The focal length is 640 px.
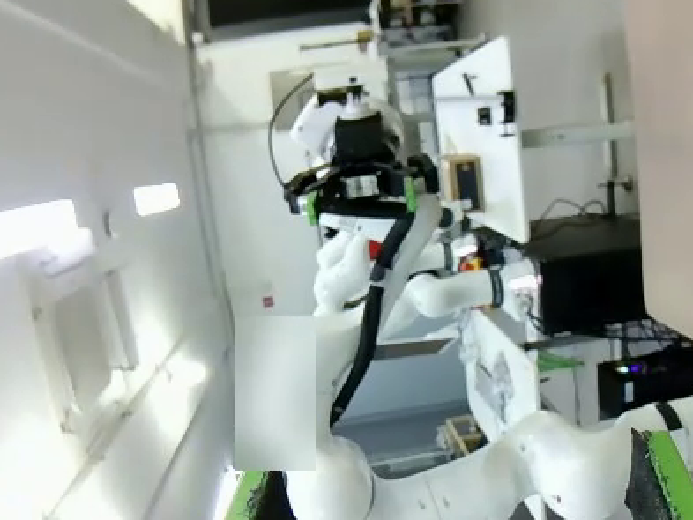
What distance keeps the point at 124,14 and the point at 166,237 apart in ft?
5.024

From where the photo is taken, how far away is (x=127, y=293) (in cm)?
358.1

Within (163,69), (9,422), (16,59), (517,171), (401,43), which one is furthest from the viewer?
(401,43)

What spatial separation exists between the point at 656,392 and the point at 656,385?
0.024 m

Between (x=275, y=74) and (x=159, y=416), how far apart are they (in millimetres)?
3006

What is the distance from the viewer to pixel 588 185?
9.762ft

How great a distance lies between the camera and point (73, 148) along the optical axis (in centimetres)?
314.1

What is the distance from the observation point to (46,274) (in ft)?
9.067

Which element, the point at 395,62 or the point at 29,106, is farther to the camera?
the point at 395,62

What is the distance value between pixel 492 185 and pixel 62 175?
7.077ft

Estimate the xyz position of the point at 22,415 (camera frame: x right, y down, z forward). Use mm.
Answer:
(-1353, 603, 2371)

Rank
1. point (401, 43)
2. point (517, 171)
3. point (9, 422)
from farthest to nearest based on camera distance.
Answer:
point (401, 43) > point (9, 422) > point (517, 171)

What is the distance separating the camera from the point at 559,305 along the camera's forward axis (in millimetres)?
1863

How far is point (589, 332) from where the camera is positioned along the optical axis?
1.891 meters

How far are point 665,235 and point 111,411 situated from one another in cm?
307.9

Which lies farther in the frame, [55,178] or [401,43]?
[401,43]

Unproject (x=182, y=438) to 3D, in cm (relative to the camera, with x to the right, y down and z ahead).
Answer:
(-107.9, 112.3, 396.0)

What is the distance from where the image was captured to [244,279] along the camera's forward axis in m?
5.522

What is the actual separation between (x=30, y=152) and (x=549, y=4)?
2.702m

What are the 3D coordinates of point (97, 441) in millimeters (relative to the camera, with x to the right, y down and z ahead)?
(-1259, 871, 2961)

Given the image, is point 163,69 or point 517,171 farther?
point 163,69

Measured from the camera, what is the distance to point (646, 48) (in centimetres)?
81.7

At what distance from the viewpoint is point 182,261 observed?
14.871 feet
